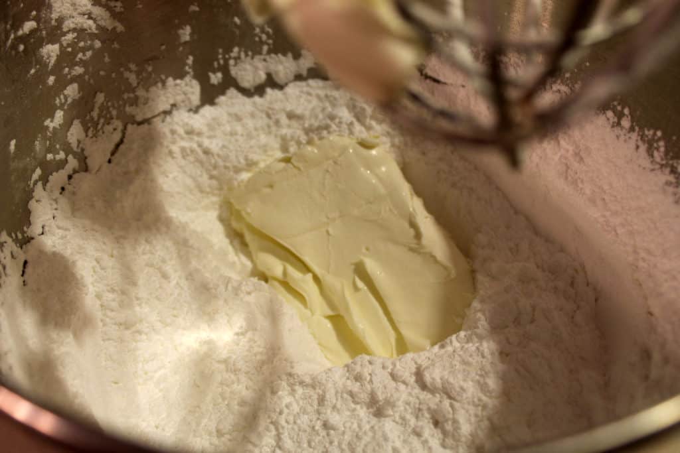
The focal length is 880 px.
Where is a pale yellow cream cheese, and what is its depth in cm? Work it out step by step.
Position in the image: (354, 249)
Endpoints: (264, 168), (446, 337)
Span in pixels = √((446 − 264)² + (337 − 168)²) = 248 px
Actual span ≈ 8.0 cm
Depth = focal length × actual span ÷ span in pixels = 880 × 8.0 ÷ 248 = 28.4 cm
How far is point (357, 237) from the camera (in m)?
0.284
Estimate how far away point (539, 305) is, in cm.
25.9
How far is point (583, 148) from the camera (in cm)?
27.1
